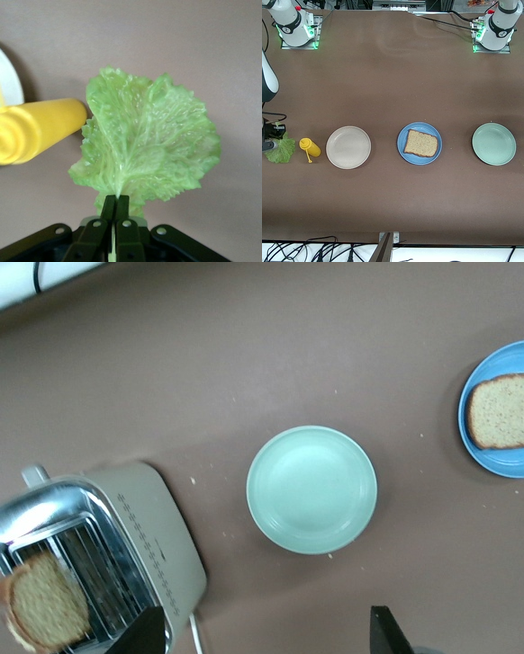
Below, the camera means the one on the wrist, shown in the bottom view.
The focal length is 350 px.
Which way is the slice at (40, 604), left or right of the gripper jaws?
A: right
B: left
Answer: B
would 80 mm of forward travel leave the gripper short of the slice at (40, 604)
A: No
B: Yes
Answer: B
